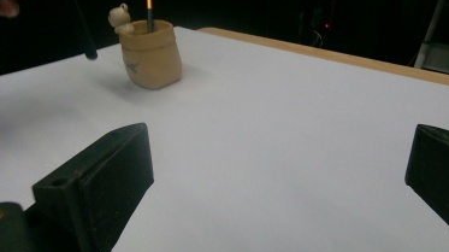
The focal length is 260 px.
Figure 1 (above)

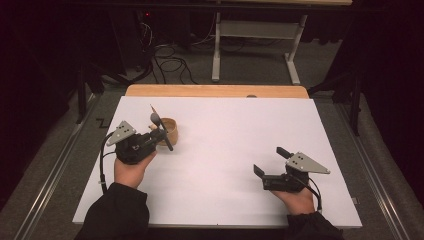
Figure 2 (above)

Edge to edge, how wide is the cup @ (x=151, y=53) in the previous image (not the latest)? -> 7.3cm.
